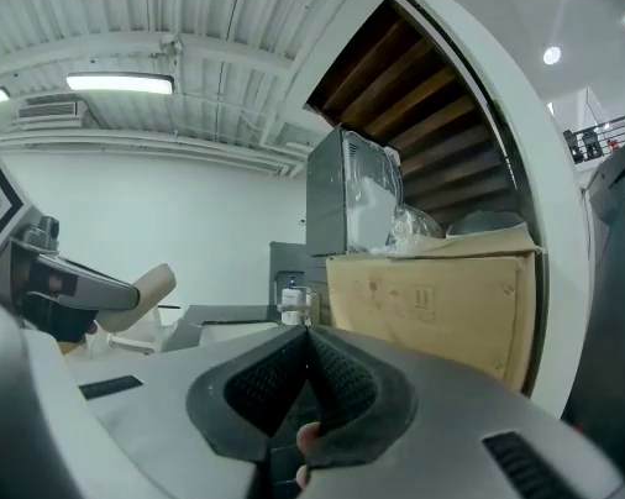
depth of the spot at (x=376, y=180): 1.081 metres.
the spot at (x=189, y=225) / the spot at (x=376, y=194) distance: 2.293 metres.
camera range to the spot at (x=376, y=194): 1.049 metres.
